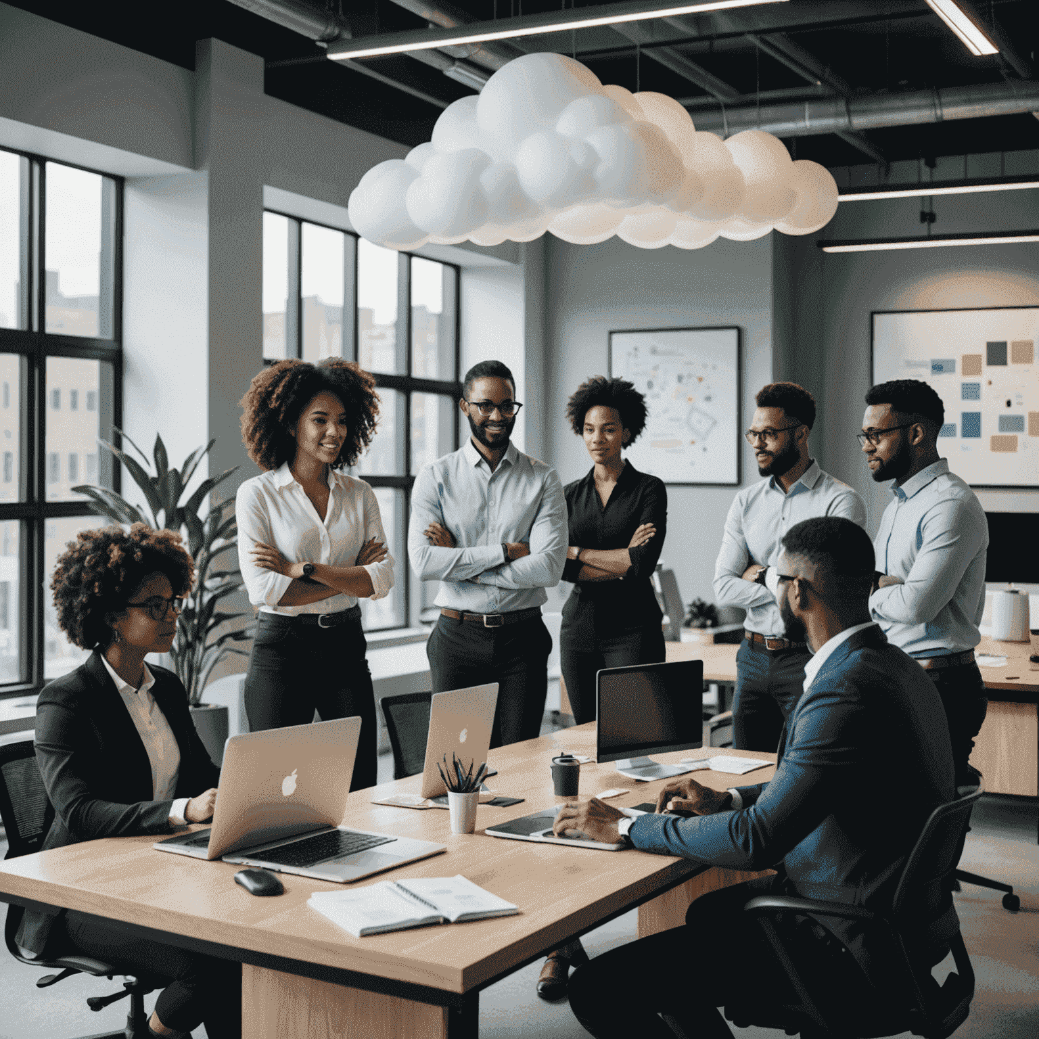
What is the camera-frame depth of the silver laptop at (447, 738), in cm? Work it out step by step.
Opposite edges: (488, 684), (417, 808)
Physical size parallel to the image plane ≈ 33.7 cm
Size in pixels = √((488 − 417)² + (808 − 684)²) = 143 px
Focal length ≈ 1220 px
Depth = focal length × physical size / size in pixels = 1220 × 33.7 / 143 = 287.5 cm
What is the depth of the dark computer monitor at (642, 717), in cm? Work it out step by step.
Opposite edges: (596, 711), (702, 711)
Physical size parallel to the image plane ≈ 28.2 cm
Size in pixels = 702 − 596 = 106 px
Depth = focal length × physical size / size in pixels = 1220 × 28.2 / 106 = 324.6 cm
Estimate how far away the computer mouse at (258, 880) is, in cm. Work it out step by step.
Opposite edges: (234, 880), (282, 884)
Physical size parallel to the image plane ≈ 8.6 cm
Size in pixels = √((282 − 234)² + (884 − 880)²) = 48 px
Depth = focal length × physical size / size in pixels = 1220 × 8.6 / 48 = 218.6 cm
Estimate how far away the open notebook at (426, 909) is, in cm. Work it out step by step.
Opposite edges: (308, 902), (518, 910)
Physical size parallel to the image plane ≈ 35.8 cm
Size in pixels = √((518 − 308)² + (910 − 902)²) = 210 px
Depth = focal length × physical size / size in pixels = 1220 × 35.8 / 210 = 208.0 cm
